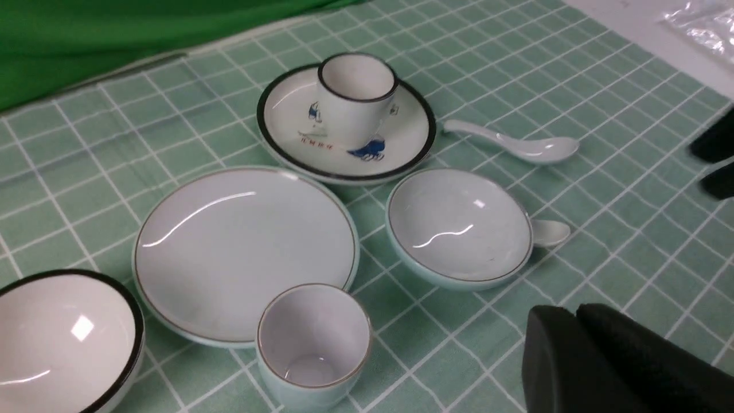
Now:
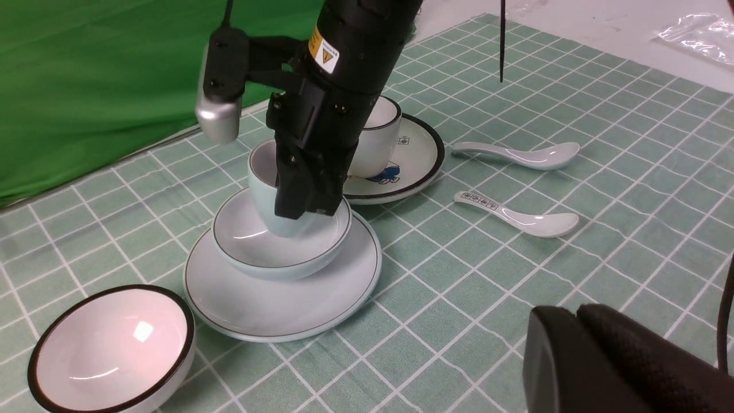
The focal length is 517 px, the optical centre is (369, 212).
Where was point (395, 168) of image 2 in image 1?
[381, 143]
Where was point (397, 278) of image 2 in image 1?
[374, 276]
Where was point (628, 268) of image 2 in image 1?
[610, 289]
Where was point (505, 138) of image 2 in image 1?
[499, 120]
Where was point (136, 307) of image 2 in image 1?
[75, 296]
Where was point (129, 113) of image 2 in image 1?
[76, 37]
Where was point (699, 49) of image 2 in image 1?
[703, 41]
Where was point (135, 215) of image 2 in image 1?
[78, 166]
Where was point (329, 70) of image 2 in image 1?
moved
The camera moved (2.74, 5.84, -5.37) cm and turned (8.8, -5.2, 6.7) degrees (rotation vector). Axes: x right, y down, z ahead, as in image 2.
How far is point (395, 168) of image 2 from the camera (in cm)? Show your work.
In image 1: (381, 143)
Lens distortion: small
Without the rotation = (381, 143) rotated by (-8.8, 5.2, -6.7) degrees = (424, 219)
Disparity in y = 219 - 168 = 51 px
Pixels from centre = 219 - 212 = 7 px
Depth = (focal length × move down - pixels from centre × move ahead) / disparity = (517 × 5.84 - 7 × (-5.37)) / 51 = (3019.28 - (-37.59)) / 51 = 3056.87 / 51 = 59.9 cm
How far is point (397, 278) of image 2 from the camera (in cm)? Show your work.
In image 1: (374, 276)
Lens distortion: small
Without the rotation = (374, 276) rotated by (-8.8, 5.2, -6.7) degrees = (434, 355)
Disparity in y = 355 - 278 = 77 px
Pixels from centre = 355 - 212 = 143 px
Depth = (focal length × move down - pixels from centre × move ahead) / disparity = (517 × 5.84 - 143 × (-5.37)) / 77 = (3019.28 - (-767.91)) / 77 = 3787.19 / 77 = 49.2 cm
